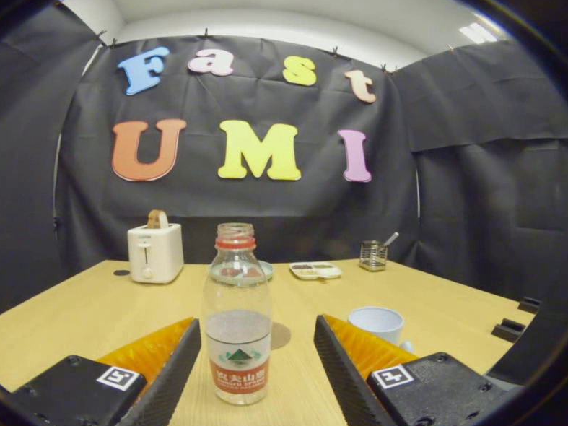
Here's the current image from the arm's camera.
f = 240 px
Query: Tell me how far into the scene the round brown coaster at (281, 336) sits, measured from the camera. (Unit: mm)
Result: 330 millimeters.
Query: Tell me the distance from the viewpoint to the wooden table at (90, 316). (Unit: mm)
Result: 280 millimeters.
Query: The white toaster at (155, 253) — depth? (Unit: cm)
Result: 52.2 centimeters.
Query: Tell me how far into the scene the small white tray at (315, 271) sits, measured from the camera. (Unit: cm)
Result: 72.2 centimeters.
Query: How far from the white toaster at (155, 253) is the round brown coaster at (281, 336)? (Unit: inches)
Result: 15.4 inches.
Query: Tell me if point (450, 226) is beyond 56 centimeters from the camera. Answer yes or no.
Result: Yes.
